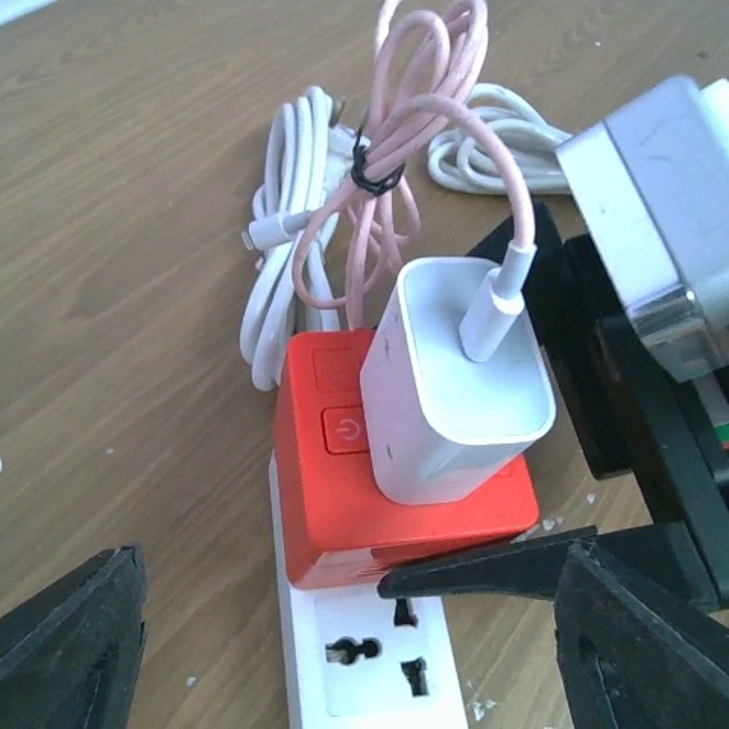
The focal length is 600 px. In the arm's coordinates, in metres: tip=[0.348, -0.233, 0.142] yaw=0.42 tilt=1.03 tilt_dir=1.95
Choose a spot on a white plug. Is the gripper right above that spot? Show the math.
White plug: at (453, 416)
Spot straight below the gripper: (326, 668)
Offset right in the image: about 0.020 m
Offset up in the image: about 0.030 m
Image right, in the arm's axes = (cos(yaw), sin(yaw)) = (cos(0.42), sin(0.42)) = (0.913, 0.408)
Image up, in the arm's axes = (-sin(yaw), cos(yaw)) = (-0.408, 0.913)
Move = offset right * image right + offset up * image up = 0.020 * (0.913, 0.408) + 0.030 * (-0.408, 0.913) = (0.006, 0.036) m
Target = tip + move = (0.348, -0.233) + (0.006, 0.036) = (0.354, -0.197) m
Length of the move = sqrt(0.006^2 + 0.036^2) = 0.036 m
Lined up (within 0.02 m)? 0.036 >= 0.02, so no
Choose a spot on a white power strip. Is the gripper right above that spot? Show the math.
White power strip: at (368, 659)
Spot straight below the gripper: (326, 668)
Offset right in the image: about 0.013 m
Offset up in the image: about 0.002 m
Image right, in the arm's axes = (cos(yaw), sin(yaw)) = (cos(0.42), sin(0.42)) = (0.913, 0.408)
Image up, in the arm's axes = (-sin(yaw), cos(yaw)) = (-0.408, 0.913)
Move = offset right * image right + offset up * image up = 0.013 * (0.913, 0.408) + 0.002 * (-0.408, 0.913) = (0.011, 0.007) m
Target = tip + move = (0.348, -0.233) + (0.011, 0.007) = (0.359, -0.226) m
Length of the move = sqrt(0.011^2 + 0.007^2) = 0.013 m
Lined up (within 0.02 m)? 0.013 < 0.02, so yes
